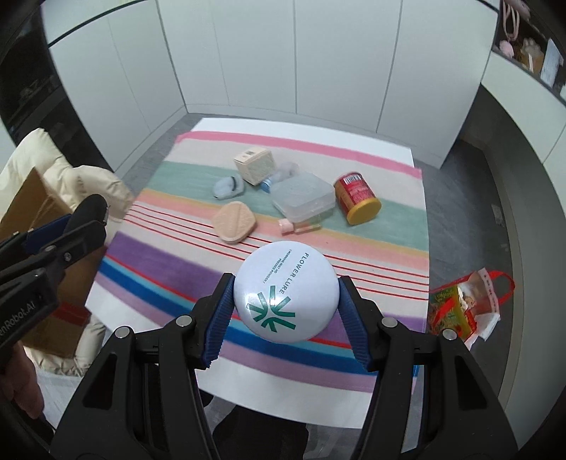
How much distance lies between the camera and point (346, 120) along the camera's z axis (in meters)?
1.07

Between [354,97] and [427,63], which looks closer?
[427,63]

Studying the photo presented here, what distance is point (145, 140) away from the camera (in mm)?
1166

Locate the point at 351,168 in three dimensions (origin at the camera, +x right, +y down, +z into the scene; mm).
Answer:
(127, -102, 392)

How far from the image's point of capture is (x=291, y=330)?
9.7cm

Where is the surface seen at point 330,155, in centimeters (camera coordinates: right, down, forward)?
(9.2, -13.3, 41.2)

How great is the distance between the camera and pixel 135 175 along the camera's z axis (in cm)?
109.2

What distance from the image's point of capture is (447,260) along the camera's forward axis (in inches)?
29.13

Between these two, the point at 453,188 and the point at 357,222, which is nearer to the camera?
the point at 357,222

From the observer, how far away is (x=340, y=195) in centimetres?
31.7

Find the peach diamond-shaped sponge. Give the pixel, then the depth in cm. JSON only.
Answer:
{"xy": [234, 222], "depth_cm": 32.1}

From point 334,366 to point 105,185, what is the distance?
52.4cm

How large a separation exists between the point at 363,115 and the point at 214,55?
92.4 cm

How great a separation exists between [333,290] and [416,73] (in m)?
1.07

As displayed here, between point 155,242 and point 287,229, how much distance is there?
0.23m

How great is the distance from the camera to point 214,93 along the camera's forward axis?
1.21 meters

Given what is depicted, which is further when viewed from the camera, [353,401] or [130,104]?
[130,104]

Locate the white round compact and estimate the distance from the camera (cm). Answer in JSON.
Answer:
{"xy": [285, 291], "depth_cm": 10.5}

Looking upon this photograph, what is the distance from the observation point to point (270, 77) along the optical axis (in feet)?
3.29
